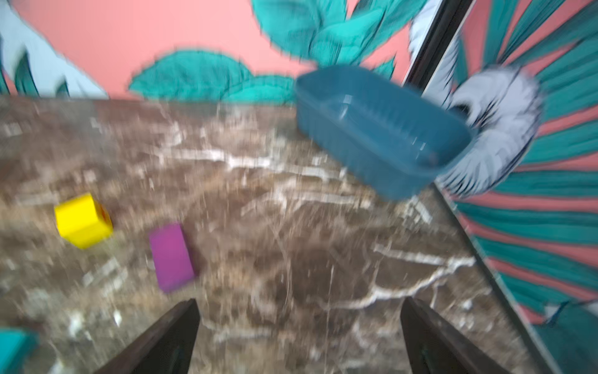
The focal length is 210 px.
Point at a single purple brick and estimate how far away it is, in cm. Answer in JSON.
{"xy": [173, 256], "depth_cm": 20.0}
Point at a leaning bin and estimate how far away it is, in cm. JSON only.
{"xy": [340, 151], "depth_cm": 29.6}
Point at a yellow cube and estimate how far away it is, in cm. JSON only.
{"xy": [83, 220], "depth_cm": 19.7}
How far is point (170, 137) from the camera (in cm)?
31.5
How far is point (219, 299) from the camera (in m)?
0.194
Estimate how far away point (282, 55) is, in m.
0.381
